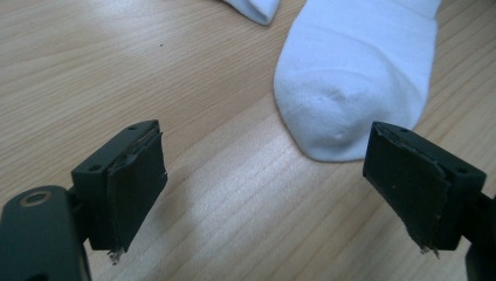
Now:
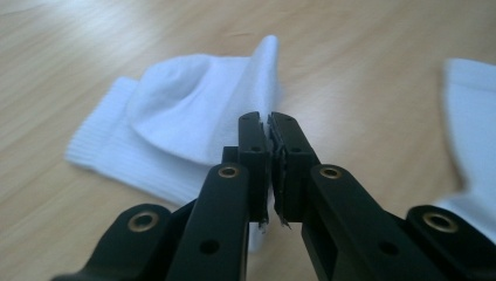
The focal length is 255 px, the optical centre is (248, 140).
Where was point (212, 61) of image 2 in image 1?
out of view
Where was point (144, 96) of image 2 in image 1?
out of view
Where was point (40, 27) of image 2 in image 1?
out of view
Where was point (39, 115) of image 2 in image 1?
out of view
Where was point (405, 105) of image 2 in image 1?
out of view
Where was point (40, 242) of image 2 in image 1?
[71, 11]
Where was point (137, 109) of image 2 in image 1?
out of view
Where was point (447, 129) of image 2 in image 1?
out of view
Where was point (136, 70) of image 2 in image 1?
out of view
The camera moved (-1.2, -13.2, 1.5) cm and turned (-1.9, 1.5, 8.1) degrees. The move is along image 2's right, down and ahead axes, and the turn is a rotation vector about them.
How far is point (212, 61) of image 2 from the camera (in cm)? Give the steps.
Same point in image 1: out of view, so can't triangulate
Estimated depth ≈ 19.4 cm
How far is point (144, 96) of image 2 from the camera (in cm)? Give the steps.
Same point in image 1: out of view, so can't triangulate
Estimated depth ≈ 17.1 cm
